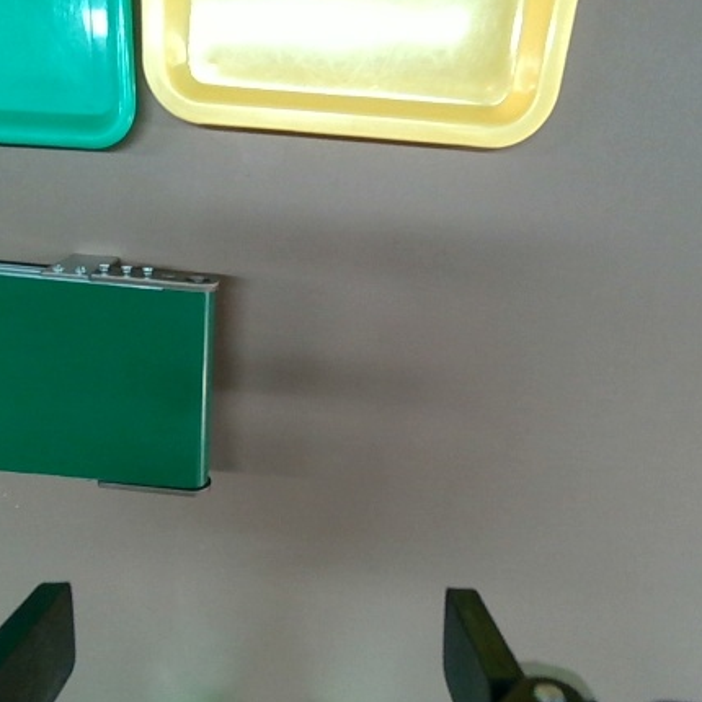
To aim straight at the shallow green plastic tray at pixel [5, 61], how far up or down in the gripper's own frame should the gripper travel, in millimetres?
up by 241
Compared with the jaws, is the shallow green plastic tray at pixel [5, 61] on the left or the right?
left
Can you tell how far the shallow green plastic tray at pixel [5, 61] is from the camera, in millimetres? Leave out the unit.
427
